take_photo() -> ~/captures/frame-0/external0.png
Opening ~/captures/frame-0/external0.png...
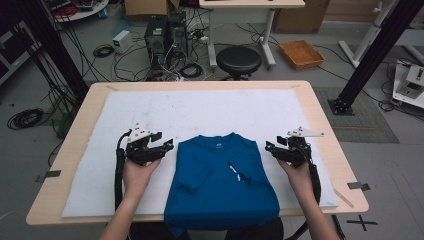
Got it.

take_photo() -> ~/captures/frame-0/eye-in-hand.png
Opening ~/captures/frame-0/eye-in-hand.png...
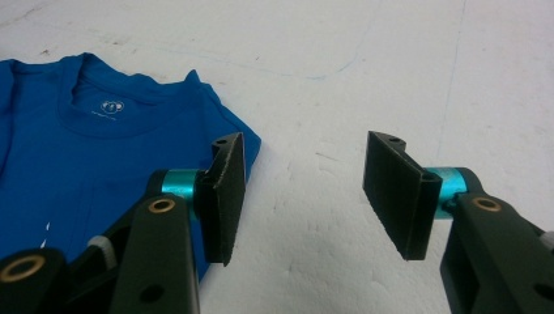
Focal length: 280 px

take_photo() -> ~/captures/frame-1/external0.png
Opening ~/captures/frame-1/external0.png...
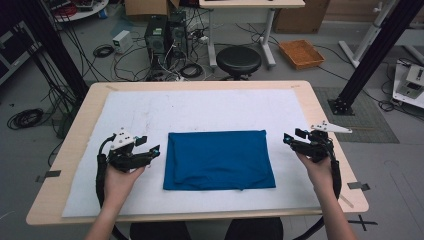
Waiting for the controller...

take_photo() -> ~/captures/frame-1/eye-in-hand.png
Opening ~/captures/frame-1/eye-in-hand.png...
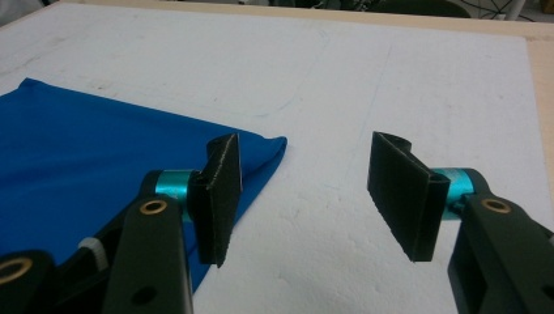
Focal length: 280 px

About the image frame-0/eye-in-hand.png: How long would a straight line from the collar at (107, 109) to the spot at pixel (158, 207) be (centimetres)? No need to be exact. distance from the collar at (107, 109) to the spot at pixel (158, 207) is roughly 17 centimetres
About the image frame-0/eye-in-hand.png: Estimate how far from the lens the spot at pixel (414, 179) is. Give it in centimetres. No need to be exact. The distance from the camera to the spot at pixel (414, 179) is 8 centimetres.
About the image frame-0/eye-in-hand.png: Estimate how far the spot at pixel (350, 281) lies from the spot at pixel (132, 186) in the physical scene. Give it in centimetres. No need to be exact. The spot at pixel (350, 281) lies at a distance from the spot at pixel (132, 186) of about 13 centimetres.
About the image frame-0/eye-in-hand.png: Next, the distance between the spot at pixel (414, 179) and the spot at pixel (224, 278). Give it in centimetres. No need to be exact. The vector from the spot at pixel (414, 179) to the spot at pixel (224, 278) has a length of 10 centimetres.
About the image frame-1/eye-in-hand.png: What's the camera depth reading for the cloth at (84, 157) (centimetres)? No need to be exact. From the lens, the cloth at (84, 157) is about 24 centimetres away.
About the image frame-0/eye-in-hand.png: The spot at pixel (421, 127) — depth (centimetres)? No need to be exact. The spot at pixel (421, 127) is at a depth of 18 centimetres.
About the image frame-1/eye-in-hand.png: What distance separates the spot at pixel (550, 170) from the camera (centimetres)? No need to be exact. Looking through the camera, the spot at pixel (550, 170) is about 19 centimetres away.
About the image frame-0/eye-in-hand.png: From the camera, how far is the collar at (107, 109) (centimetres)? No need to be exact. The camera's distance to the collar at (107, 109) comes out to 21 centimetres.
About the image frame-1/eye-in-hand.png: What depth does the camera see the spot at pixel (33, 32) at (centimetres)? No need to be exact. Seen from the camera, the spot at pixel (33, 32) lies at a depth of 49 centimetres.
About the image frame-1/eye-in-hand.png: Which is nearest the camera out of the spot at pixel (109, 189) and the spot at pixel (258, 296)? Between the spot at pixel (109, 189) and the spot at pixel (258, 296), the one more in the foreground is the spot at pixel (258, 296).
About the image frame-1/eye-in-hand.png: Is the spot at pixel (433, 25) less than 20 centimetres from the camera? no
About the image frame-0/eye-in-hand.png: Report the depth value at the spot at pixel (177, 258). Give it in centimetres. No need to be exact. In camera coordinates, the spot at pixel (177, 258) has a depth of 6 centimetres.
